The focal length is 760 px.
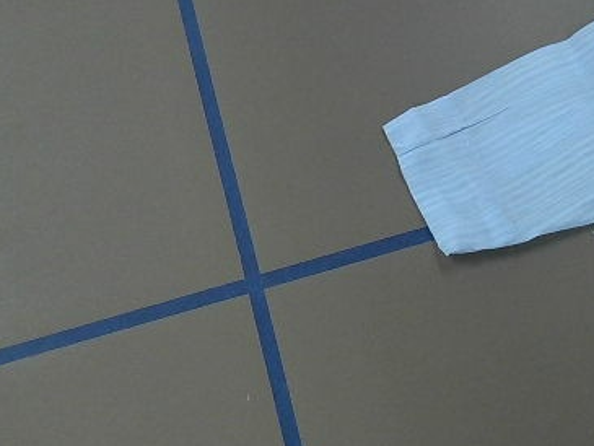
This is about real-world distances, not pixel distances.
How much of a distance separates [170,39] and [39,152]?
11.7cm

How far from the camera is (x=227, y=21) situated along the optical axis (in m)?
0.542

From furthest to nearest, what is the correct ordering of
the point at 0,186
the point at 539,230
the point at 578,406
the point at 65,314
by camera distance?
the point at 0,186 > the point at 65,314 > the point at 539,230 > the point at 578,406

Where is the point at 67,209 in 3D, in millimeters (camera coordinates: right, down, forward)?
(-151, -9, 521)

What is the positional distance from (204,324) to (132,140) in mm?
137

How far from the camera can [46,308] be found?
19.85 inches

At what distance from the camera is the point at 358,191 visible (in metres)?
0.493

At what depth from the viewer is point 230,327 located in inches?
18.96

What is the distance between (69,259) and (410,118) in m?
0.242

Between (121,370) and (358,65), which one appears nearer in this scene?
(121,370)

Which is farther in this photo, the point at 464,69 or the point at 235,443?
the point at 464,69

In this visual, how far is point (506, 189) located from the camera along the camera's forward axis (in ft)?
1.561

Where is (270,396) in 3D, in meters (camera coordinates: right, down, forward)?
(-0.016, 0.106, 0.466)

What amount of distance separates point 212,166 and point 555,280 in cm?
23.5

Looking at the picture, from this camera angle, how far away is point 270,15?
539 millimetres

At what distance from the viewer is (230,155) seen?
51.4 cm

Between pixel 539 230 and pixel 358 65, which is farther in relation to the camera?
pixel 358 65

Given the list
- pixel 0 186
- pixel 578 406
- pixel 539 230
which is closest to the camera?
pixel 578 406

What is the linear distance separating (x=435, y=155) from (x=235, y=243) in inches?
5.60

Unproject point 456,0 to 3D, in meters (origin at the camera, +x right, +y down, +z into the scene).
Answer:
(0.111, -0.154, 0.520)

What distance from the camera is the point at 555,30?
50.3 centimetres

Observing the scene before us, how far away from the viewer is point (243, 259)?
493mm
